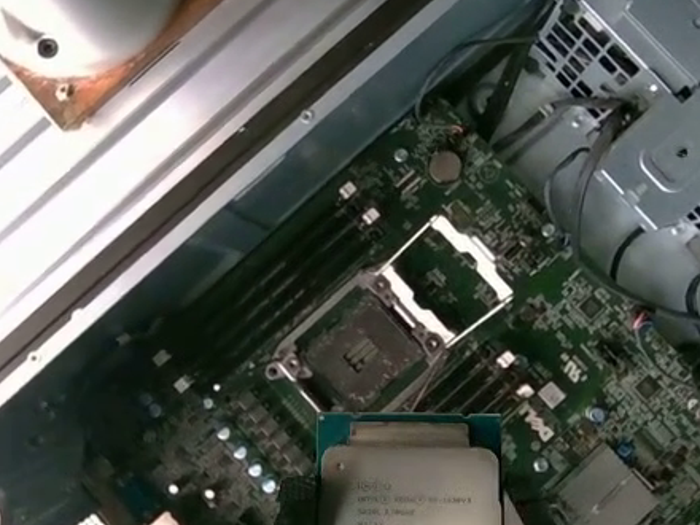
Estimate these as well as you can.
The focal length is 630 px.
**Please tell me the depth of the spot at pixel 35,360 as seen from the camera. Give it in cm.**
Around 24.2 centimeters.

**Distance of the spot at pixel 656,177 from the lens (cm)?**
Approximately 29.8 centimeters.

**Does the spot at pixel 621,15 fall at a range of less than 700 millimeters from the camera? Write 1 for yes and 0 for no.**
1

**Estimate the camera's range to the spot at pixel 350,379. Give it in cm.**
I'd say 38.0 centimeters.

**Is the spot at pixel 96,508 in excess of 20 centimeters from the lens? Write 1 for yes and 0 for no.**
1

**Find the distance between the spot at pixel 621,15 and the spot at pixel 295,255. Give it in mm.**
It's about 221 millimeters.

